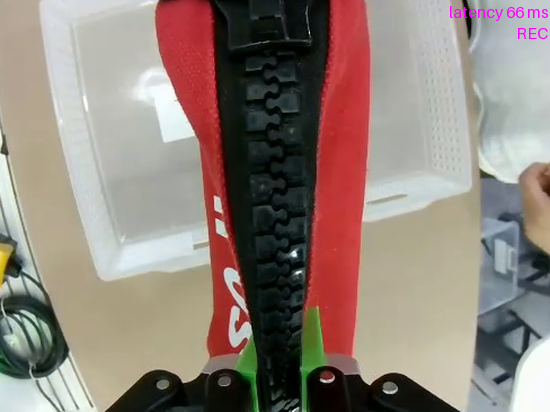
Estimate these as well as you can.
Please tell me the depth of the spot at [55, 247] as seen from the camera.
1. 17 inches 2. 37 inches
1. 17 inches
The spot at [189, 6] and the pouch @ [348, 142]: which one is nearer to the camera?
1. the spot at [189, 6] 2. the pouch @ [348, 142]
1. the spot at [189, 6]
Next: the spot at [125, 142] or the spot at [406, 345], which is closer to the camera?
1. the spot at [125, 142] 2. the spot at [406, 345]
1. the spot at [125, 142]
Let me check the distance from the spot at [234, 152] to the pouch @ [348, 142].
2 inches
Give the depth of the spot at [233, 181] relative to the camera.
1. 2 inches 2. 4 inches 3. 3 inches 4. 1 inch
2. 4 inches
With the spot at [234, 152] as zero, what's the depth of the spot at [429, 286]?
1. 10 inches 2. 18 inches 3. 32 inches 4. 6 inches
2. 18 inches
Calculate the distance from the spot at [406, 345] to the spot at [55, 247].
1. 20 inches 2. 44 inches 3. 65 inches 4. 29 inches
1. 20 inches
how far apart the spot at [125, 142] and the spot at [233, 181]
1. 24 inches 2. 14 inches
2. 14 inches
